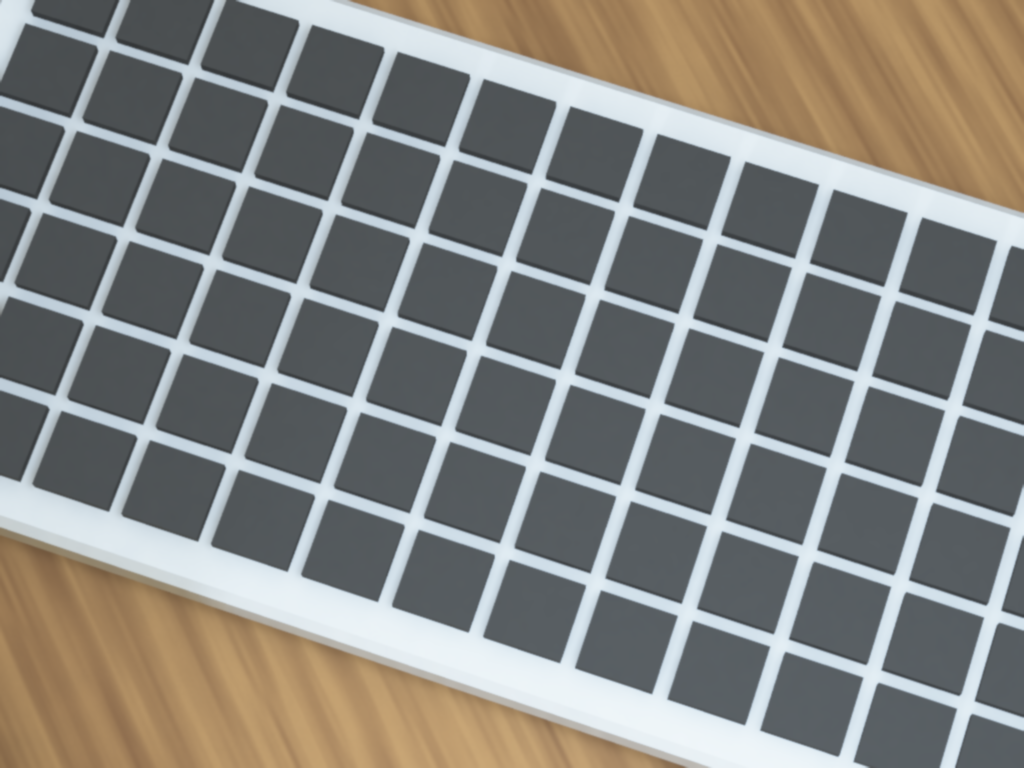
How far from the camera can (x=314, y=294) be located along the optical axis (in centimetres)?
54.3

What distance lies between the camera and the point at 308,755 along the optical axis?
0.531 m

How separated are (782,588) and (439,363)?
8.2 cm

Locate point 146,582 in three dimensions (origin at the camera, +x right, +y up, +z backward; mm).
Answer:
(-74, -40, -536)

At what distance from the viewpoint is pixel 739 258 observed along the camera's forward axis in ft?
1.777

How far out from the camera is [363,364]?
21.13 inches

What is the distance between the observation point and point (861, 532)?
526 mm

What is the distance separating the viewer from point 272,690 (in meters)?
0.534

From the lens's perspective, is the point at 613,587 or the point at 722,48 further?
the point at 722,48

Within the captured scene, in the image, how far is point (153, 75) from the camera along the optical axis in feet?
1.814

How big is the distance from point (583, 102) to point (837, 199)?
0.057 m

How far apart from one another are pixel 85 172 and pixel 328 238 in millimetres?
52

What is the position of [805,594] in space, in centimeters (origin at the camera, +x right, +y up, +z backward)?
(5.8, -4.1, -52.2)

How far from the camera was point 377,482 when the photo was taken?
529 mm
